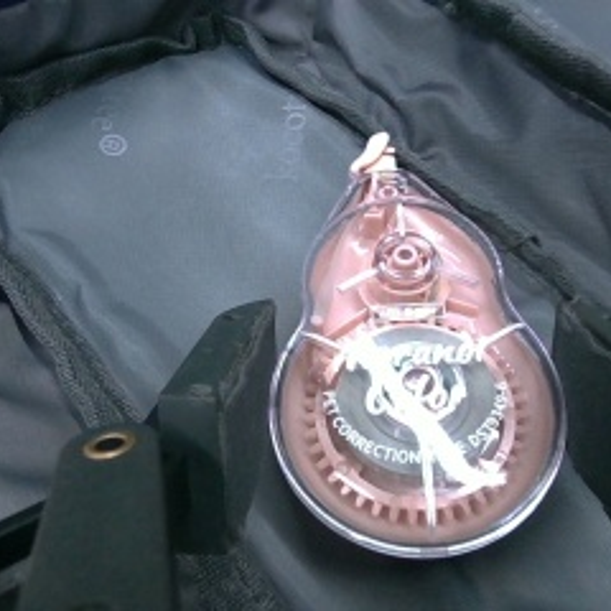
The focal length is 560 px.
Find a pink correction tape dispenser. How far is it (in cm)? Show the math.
Position in the image: (416, 418)
Edges: (305, 279), (531, 510)
Size in the image = sqrt((531 - 305)^2 + (510 - 279)^2) = 323 px
Actual size ≈ 5.3 cm
Depth = focal length * actual size / size in the image = 560 * 5.3 / 323 = 9.2 cm
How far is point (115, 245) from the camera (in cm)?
13.2
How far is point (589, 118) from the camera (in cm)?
12.0
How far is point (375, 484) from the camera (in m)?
0.082
